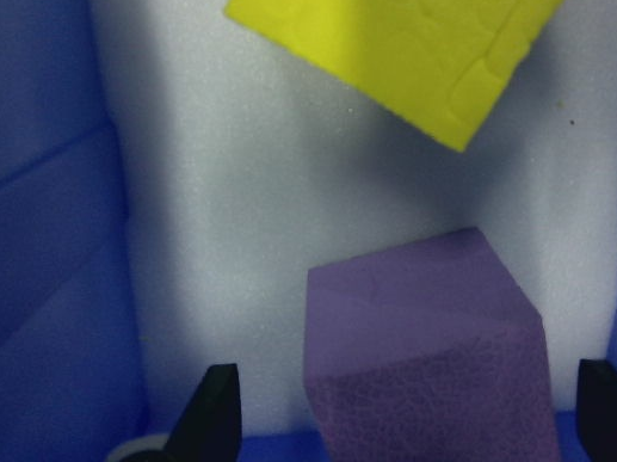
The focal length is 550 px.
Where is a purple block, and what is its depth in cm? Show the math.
Pixel: (427, 365)
Endpoints: (304, 371), (545, 341)
Size in the image = sqrt((545 - 304)^2 + (371 - 341)^2) = 243 px
Real size: about 5.9 cm
Distance = focal length * real size / size in the image = 550 * 5.9 / 243 = 13.4 cm
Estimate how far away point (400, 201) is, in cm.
18.3
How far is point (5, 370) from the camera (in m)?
0.118
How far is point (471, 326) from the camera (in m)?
0.138
